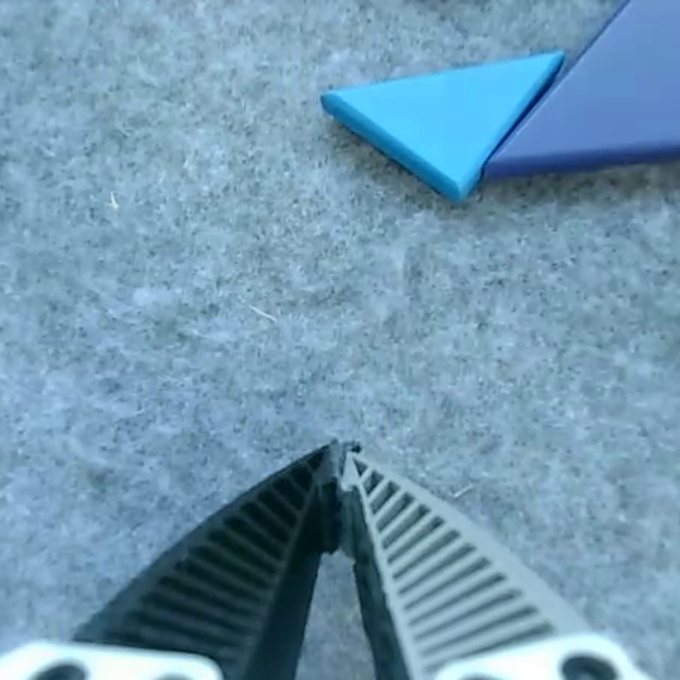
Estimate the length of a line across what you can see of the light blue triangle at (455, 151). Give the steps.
True span ≈ 2.4 cm
Opposite edges: (441, 72), (463, 197)
Apparent span = √((463 - 441)² + (197 - 72)²) = 127 px
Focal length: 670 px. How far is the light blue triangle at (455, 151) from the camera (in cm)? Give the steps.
Depth = focal length × true span / apparent span = 670 × 2.4 / 127 = 12.7 cm
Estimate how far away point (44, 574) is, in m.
0.139
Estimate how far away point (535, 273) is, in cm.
13.0
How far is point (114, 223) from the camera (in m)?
0.141
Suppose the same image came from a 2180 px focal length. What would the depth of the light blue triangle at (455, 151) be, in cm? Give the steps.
Depth = focal length × true span / apparent span = 2180 × 2.4 / 127 = 41.2 cm
